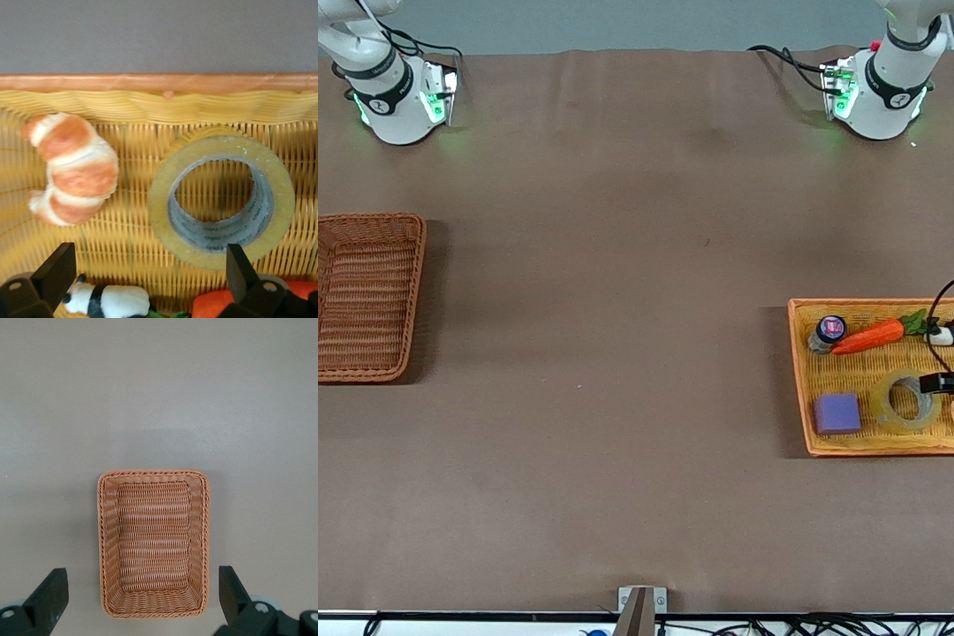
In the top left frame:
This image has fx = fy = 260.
Input: how much to move the arm left or right and up or down so it lines up with the croissant at (73, 169)
I need it in centimeters. Use signs: + is right and up.
Output: -5.9, 5.4
Input: how much to move the arm left or right and up or down so it lines up with the tape at (221, 197)
I need it in centimeters. Positive means right and up.
Output: 6.2, 2.2
Input: How deep is the croissant at (73, 169) relative to the fingertips, in the gripper's pointing direction? I need it in centimeters.
Output: 3.1
